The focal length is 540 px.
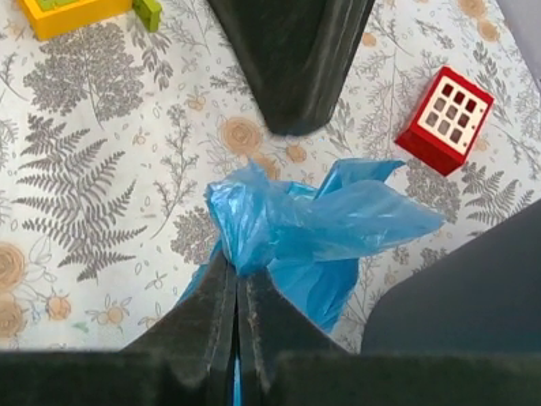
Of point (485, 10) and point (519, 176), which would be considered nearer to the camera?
point (519, 176)

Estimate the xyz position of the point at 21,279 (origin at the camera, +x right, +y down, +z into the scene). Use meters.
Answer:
(-0.196, 0.060, 0.410)

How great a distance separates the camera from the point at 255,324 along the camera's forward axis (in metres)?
0.091

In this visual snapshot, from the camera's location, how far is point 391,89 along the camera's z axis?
57.5cm

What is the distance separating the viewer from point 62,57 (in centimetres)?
48.5

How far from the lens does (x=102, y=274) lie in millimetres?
428

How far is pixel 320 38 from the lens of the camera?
0.130m

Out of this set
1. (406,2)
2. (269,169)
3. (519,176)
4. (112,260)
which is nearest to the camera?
(112,260)

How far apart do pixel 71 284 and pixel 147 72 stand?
21.1cm

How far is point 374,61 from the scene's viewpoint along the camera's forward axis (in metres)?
0.582

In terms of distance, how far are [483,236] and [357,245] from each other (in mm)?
234

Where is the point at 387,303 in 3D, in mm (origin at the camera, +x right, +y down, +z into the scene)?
(96, 83, 450)

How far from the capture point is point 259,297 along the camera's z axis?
0.342 ft

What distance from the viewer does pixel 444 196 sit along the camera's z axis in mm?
544

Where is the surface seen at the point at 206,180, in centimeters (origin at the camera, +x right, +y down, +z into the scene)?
(-5.8, -2.0, 48.1)

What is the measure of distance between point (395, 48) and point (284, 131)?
1.650 feet

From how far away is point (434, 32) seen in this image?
0.622 m

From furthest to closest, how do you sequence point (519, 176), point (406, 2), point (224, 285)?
point (406, 2) > point (519, 176) > point (224, 285)

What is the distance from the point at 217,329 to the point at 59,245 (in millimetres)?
376

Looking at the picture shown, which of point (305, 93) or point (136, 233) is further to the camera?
point (136, 233)

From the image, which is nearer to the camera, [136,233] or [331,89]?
[331,89]

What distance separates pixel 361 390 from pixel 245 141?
0.478 meters

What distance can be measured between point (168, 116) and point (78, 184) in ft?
0.343
